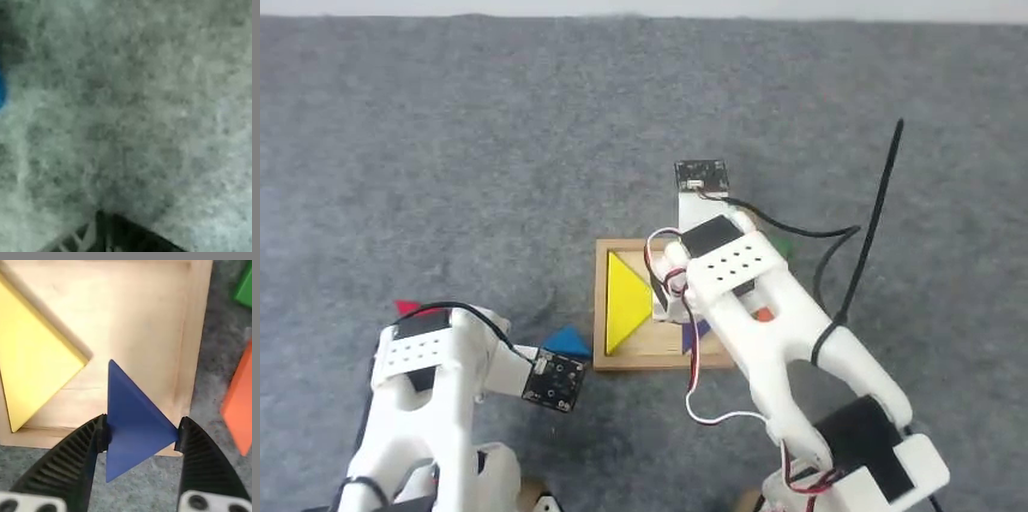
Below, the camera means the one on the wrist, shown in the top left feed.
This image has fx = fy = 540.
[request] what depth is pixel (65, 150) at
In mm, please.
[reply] 111
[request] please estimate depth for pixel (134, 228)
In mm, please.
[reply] 109
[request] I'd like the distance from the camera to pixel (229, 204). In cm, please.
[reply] 11.0
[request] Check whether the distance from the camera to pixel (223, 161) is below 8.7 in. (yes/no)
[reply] Yes
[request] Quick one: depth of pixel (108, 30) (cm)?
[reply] 9.9
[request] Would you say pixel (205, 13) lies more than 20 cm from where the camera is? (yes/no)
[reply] No
